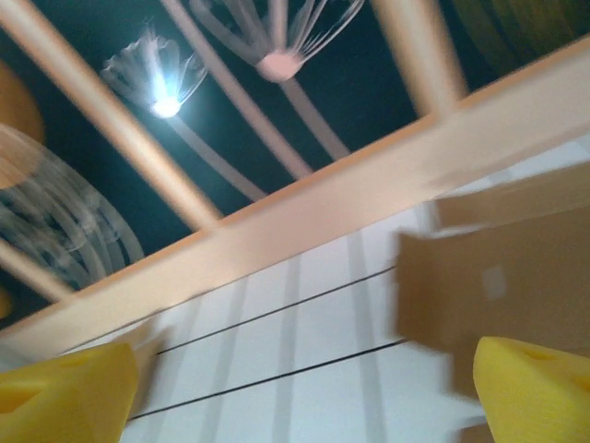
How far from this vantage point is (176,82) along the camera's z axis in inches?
16.37

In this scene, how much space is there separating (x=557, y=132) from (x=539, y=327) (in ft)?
0.831

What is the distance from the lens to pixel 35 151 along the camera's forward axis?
1.580 feet

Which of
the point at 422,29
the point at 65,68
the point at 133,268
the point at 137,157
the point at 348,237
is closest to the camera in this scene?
the point at 422,29

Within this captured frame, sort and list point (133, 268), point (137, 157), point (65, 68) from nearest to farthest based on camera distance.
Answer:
1. point (65, 68)
2. point (137, 157)
3. point (133, 268)

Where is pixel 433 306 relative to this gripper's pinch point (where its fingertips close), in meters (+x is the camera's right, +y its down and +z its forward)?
(0.135, 0.046, 0.266)

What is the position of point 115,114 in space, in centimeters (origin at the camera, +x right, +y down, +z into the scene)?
(-21.9, -13.5, 44.3)

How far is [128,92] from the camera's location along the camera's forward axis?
1.395ft

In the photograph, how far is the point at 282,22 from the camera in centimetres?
37.2

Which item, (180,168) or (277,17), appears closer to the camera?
(277,17)

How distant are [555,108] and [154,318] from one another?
0.680 m

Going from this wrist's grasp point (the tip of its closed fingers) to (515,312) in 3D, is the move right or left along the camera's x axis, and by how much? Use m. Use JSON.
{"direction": "right", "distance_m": 0.192}

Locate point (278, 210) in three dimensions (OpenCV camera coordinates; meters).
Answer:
(-0.022, -0.020, 0.516)

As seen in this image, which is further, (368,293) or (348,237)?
(348,237)

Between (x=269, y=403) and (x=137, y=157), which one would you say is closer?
(x=269, y=403)

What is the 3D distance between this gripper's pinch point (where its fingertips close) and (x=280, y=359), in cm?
36.0

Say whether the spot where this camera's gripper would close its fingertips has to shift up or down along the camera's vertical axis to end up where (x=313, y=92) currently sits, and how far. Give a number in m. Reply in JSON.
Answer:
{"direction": "up", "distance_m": 0.185}

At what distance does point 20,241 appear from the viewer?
0.587 m

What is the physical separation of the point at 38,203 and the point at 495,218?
2.033 feet

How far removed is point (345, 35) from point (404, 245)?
233mm

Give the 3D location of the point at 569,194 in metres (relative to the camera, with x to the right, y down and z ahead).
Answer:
(0.282, -0.032, 0.370)

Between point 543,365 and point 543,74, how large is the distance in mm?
427

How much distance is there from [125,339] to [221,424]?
0.344 meters

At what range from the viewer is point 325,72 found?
0.400 metres

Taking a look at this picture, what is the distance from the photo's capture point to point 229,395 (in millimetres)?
435

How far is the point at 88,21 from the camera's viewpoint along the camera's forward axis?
1.248 ft

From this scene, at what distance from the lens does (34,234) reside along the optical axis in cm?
57.6
